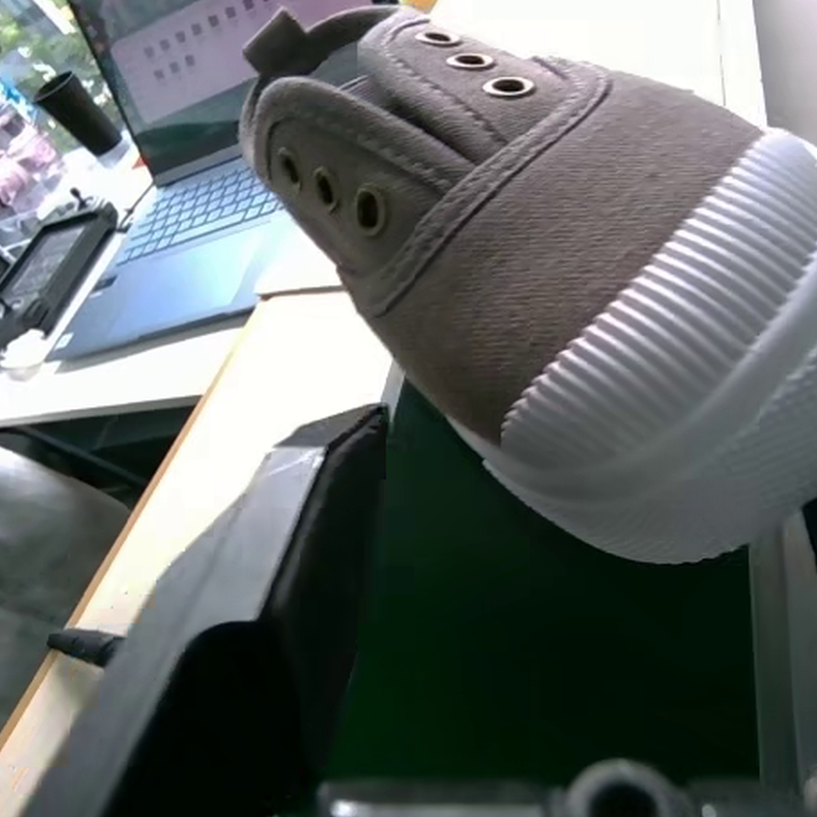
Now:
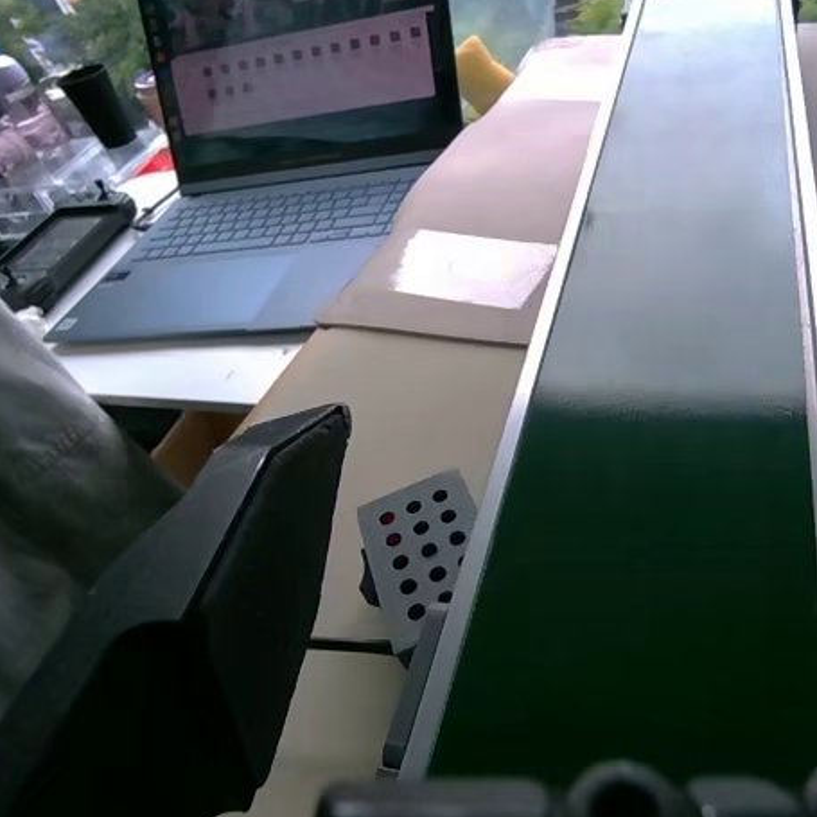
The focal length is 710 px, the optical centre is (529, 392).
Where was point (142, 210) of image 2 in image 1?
[124, 212]
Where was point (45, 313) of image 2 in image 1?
[46, 333]
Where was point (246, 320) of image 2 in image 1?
[223, 304]
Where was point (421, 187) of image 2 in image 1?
hidden
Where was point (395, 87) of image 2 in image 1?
hidden
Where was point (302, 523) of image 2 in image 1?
on the gripper
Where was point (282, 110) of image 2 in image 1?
[231, 75]
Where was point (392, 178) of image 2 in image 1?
hidden
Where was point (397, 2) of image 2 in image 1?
out of view
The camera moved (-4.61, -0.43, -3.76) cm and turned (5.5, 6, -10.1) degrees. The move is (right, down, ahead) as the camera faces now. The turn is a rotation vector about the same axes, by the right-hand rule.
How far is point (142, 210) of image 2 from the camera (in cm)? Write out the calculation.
Match in image 1: (124, 212)
Lens distortion: small
With the camera's turn undone = (124, 212) rotated by (-5.5, -6, 10.1) degrees = (66, 196)
Shift in x = 66 - 142 = -76 px
Pixels from centre = 66 - 529 = -463 px
Depth = (focal length * move right - pixels from centre * move ahead) / shift = (710 * (-4.61) - (-463) * (-3.76)) / (-76) = (-3273.1 - 1740.88) / (-76) = -5013.98 / (-76) = 66.0 cm
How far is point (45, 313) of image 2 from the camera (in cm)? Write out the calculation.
Match in image 1: (46, 333)
Lens distortion: too large to triangulate
Depth: about 57.1 cm
